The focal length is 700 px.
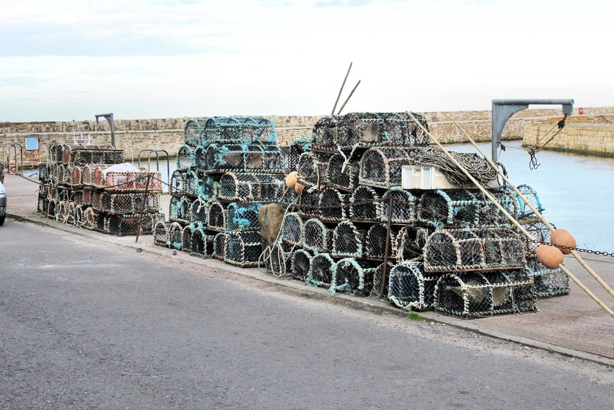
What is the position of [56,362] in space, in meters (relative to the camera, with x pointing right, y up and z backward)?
(-2.34, -1.47, -6.51)

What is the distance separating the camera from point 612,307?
856 centimetres

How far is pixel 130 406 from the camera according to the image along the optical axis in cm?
544

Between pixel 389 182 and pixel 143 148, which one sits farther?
pixel 143 148

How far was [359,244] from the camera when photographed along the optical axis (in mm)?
9266

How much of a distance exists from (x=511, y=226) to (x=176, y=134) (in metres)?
40.9

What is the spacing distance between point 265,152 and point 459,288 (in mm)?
5612

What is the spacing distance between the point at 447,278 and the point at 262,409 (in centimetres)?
345

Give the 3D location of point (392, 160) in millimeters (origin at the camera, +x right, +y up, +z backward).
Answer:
(1116, 581, -9086)

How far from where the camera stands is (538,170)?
121 ft

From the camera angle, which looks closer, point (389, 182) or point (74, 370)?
point (74, 370)

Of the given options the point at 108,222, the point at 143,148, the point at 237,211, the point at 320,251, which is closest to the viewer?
the point at 320,251

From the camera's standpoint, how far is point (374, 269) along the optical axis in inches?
364

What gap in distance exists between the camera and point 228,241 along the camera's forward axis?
11844mm

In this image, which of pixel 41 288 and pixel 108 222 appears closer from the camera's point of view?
pixel 41 288

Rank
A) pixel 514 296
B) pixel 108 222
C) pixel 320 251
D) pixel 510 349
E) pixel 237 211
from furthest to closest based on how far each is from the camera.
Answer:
1. pixel 108 222
2. pixel 237 211
3. pixel 320 251
4. pixel 514 296
5. pixel 510 349

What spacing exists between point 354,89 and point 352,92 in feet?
0.26

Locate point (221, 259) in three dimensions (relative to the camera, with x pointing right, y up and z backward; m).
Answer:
(-1.50, -0.96, -12.20)

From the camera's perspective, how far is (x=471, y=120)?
5331 cm

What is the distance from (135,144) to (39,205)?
27511mm

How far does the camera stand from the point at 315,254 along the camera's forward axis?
9.96 meters

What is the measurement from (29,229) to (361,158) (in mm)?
10440

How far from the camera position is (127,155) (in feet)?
156
